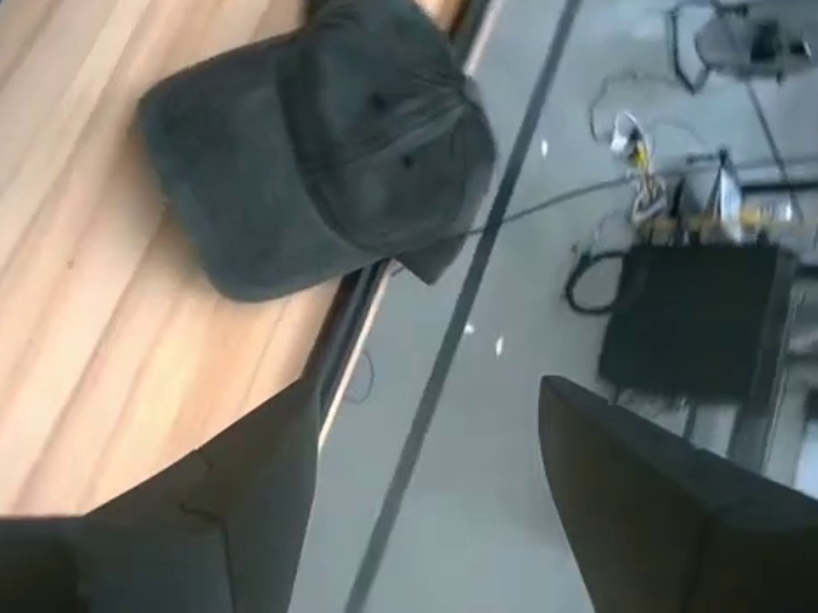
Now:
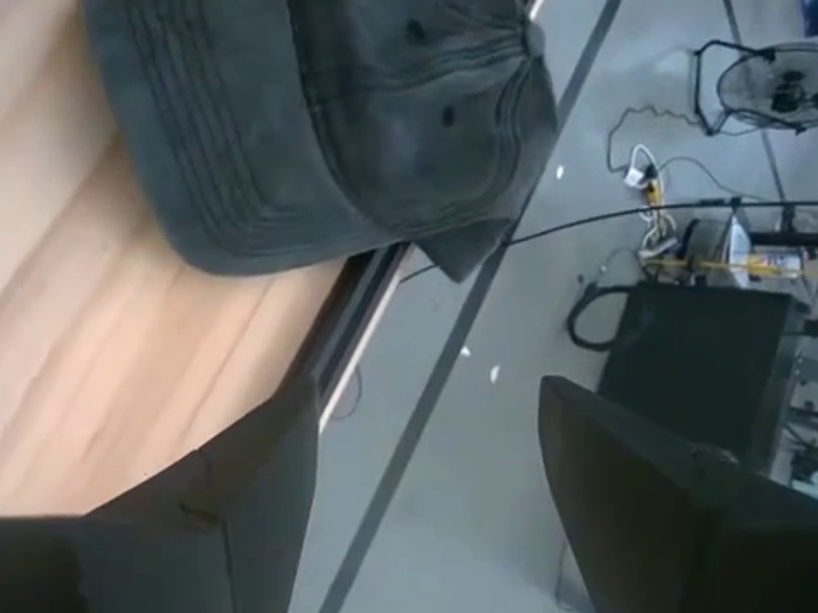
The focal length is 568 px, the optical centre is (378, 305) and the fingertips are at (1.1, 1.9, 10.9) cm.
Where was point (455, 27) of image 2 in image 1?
[409, 89]
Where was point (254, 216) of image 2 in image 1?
[268, 258]
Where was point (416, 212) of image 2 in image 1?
[392, 237]
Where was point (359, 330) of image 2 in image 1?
[357, 330]
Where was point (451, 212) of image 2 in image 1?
[418, 236]
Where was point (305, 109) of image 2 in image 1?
[299, 181]
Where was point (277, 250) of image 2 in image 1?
[287, 280]
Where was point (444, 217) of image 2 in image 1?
[414, 239]
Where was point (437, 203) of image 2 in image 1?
[407, 230]
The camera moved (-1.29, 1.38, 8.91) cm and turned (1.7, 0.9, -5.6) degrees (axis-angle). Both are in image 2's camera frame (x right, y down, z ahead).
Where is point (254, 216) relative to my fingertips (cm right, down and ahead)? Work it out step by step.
Same point in image 1: (268, 258)
Lens distortion: small
Corrected for the turn = (268, 258) rotated by (-1.7, -0.9, 5.6) degrees = (263, 264)
Parallax in y = 264 − 216 = 48 px
Pixels from centre = 264 − 305 = -41 px
Depth = (focal length × move down − pixels from centre × move ahead) ÷ parallax = (568 × 1.38 − (-41) × 8.91) ÷ 48 = (783.84 − (-365.31)) ÷ 48 = 1149.15 ÷ 48 = 23.9 cm
Right of the camera = (x − centre x) × depth ÷ focal length = (254 − 378) × 23.9 ÷ 568 = -5.2 cm
Down from the camera = (y − centre y) × depth ÷ focal length = (216 − 305) × 23.9 ÷ 568 = -3.7 cm
From the fingertips = (right, down, depth) − fingertips = (-5.2, -3.7, 23.9) − (1.1, 1.9, 10.9) = (-6.3, -5.6, 13.0) cm
Between the fingers? no
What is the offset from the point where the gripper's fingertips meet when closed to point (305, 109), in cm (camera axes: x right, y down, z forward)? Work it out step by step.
Same point in image 1: (299, 181)
Lens distortion: small
Corrected for the turn = (299, 181) rotated by (-1.7, -0.9, 5.6) degrees = (302, 191)
Parallax in y = 191 − 109 = 82 px
Pixels from centre = 191 − 305 = -114 px
Depth = (focal length × move down − pixels from centre × move ahead) ÷ parallax = (568 × 1.38 − (-114) × 8.91) ÷ 82 = (783.84 − (-1015.74)) ÷ 82 = 1799.58 ÷ 82 = 21.9 cm
Right of the camera = (x − centre x) × depth ÷ focal length = (305 − 378) × 21.9 ÷ 568 = -2.8 cm
Down from the camera = (y − centre y) × depth ÷ focal length = (109 − 305) × 21.9 ÷ 568 = -7.6 cm
From the fingertips = (right, down, depth) − fingertips = (-2.8, -7.6, 21.9) − (1.1, 1.9, 10.9) = (-3.9, -9.5, 11.0) cm
Between the fingers? no
